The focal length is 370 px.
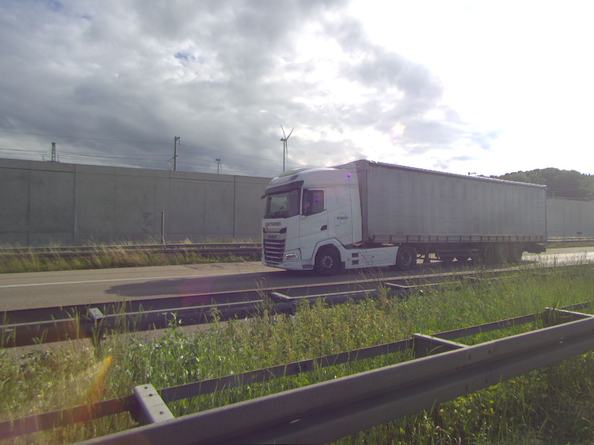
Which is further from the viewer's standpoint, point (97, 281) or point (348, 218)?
point (348, 218)

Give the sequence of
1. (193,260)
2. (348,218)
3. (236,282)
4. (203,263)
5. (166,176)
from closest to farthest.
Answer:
(236,282) < (348,218) < (203,263) < (193,260) < (166,176)

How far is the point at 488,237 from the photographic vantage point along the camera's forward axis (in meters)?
18.1

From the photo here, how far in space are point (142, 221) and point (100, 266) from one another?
26.7ft

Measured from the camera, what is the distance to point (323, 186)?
1325 centimetres

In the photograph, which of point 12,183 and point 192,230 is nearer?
point 12,183

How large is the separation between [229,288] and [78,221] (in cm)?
1609

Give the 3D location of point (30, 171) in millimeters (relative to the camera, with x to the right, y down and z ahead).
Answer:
(-14690, -2692, 19543)

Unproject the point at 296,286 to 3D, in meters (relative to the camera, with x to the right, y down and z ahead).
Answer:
(-0.03, 1.60, 9.44)

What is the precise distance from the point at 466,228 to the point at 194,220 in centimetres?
1646

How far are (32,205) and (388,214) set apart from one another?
742 inches

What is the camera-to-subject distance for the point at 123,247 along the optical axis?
18.1 metres

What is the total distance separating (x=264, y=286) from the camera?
30.9 feet

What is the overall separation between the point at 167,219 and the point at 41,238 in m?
7.01

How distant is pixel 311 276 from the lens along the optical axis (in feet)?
38.6

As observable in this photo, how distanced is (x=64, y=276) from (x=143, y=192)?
38.9 feet

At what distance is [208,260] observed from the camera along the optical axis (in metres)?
18.5

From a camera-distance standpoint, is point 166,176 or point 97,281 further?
point 166,176

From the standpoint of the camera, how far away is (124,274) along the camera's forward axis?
12.2 meters

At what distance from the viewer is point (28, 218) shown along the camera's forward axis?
19.4 m

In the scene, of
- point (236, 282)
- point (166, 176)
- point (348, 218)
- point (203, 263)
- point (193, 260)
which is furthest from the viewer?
point (166, 176)

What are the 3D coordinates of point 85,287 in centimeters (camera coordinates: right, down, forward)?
(-545, 162, 918)

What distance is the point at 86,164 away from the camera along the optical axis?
69.0ft
